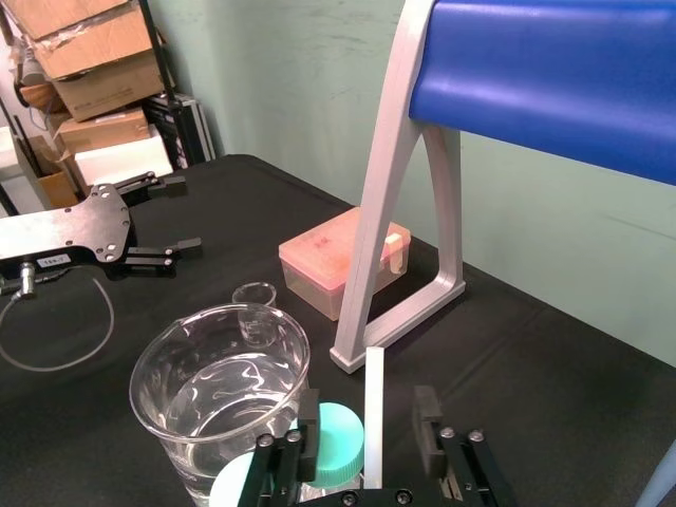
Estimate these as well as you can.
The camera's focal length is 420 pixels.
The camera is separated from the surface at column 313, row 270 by 394 mm.
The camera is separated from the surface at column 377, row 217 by 293 mm.
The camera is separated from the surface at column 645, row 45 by 174 mm.
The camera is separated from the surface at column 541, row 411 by 317 mm.
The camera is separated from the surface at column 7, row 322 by 439 mm.
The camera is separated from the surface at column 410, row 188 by 888 mm.
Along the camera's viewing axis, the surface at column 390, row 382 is 348 mm out.
